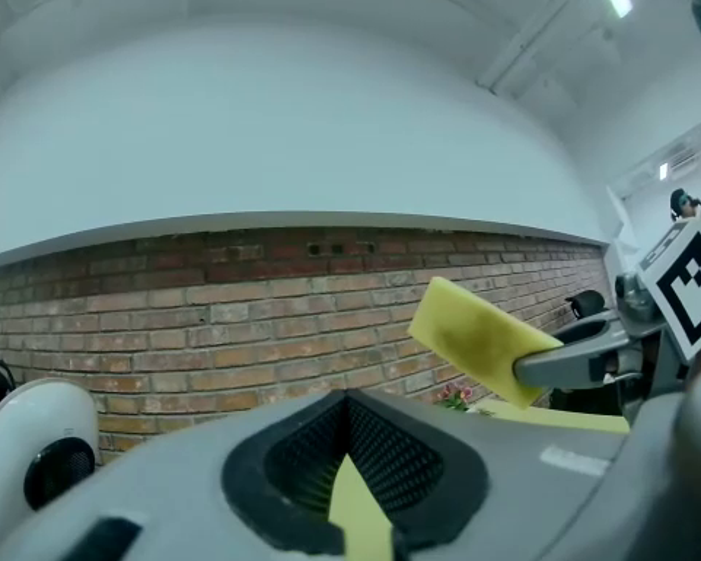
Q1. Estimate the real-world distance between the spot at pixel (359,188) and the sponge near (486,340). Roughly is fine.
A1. Approx. 21 inches

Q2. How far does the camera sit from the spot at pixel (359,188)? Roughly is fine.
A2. Approx. 24 inches

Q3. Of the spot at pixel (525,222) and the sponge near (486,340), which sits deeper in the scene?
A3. The spot at pixel (525,222)

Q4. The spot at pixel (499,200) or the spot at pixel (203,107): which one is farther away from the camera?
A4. The spot at pixel (499,200)

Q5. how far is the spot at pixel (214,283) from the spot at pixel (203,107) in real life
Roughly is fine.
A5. Approx. 23 inches

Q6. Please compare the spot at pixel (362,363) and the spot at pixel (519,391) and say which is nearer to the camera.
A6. The spot at pixel (519,391)

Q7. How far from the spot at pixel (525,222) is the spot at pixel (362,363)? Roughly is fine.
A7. Approx. 39 inches

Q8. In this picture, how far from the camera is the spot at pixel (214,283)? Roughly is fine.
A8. Approx. 22 inches

